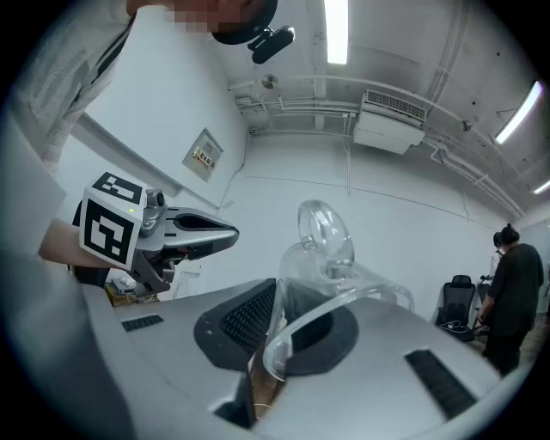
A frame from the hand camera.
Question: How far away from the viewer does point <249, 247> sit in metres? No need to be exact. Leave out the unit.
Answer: 1.7

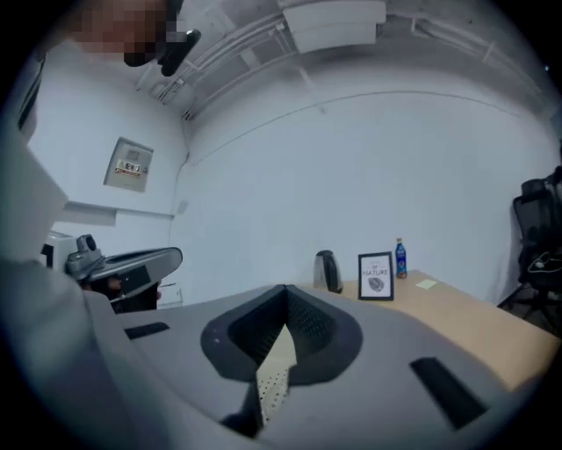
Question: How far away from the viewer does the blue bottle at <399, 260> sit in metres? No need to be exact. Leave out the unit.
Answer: 0.6

